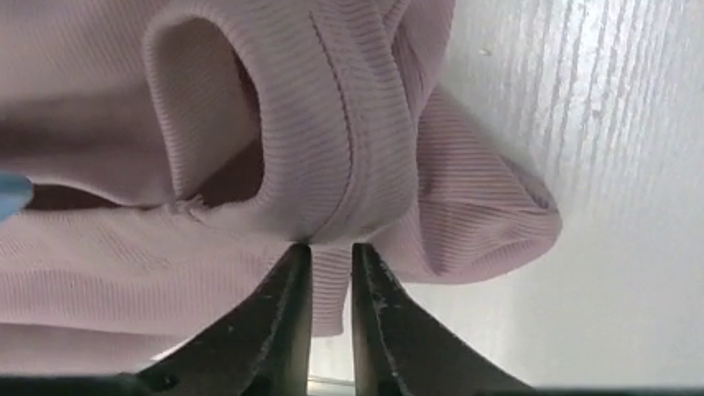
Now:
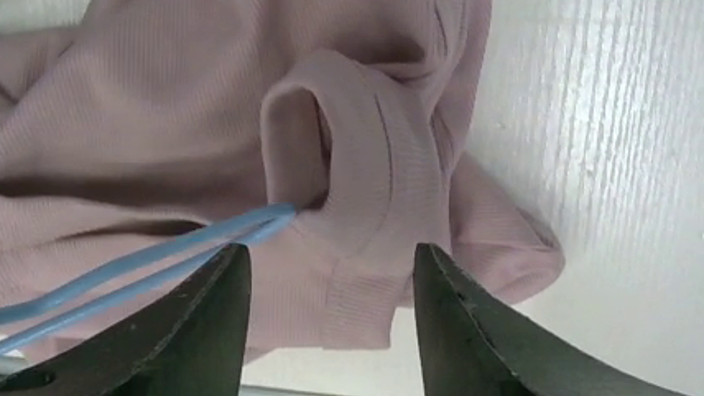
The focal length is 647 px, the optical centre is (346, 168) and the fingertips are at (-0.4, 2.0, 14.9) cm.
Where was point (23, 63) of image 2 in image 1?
out of view
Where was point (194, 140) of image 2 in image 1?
[74, 69]
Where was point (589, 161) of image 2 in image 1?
[596, 99]
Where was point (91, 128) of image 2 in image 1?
out of view
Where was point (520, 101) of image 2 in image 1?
[511, 19]
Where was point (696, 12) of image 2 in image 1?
out of view
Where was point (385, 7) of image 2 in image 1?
out of view
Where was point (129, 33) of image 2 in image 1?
out of view
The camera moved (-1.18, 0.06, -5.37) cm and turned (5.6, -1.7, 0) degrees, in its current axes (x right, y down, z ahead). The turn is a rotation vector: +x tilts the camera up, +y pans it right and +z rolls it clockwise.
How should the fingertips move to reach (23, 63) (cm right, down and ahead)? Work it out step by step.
Match in image 1: out of view, so can't triangulate
Depth ≈ 24.5 cm
Right of the camera ≈ -12.4 cm
Down from the camera ≈ -4.0 cm
Offset = (right, down, depth) - fingertips = (-12.4, -4.0, 24.5) - (-0.4, 2.0, 14.9) = (-12.0, -6.0, 9.6) cm
Between the fingers? no
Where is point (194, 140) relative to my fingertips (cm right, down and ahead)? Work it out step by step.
Match in image 1: (74, 69)
Lens distortion: small
With the camera's turn undone = (74, 69) rotated by (-5.6, 1.7, 0) degrees = (99, 134)
Shift in x = 99 - 194 = -95 px
Pixels from centre = 99 - 346 = -247 px
Depth = (focal length * move right - pixels from centre * move ahead) / shift = (647 * (-1.18) - (-247) * (-5.37)) / (-95) = (-763.46 - 1326.39) / (-95) = -2089.85 / (-95) = 22.0 cm
Right of the camera = (x - centre x) * depth / focal length = (194 - 346) * 22.0 / 647 = -5.2 cm
Down from the camera = (y - centre y) * depth / focal length = (140 - 168) * 22.0 / 647 = -1.0 cm
Offset = (right, down, depth) - fingertips = (-5.2, -1.0, 22.0) - (-0.4, 2.0, 14.9) = (-4.8, -3.0, 7.1) cm
Between the fingers? no
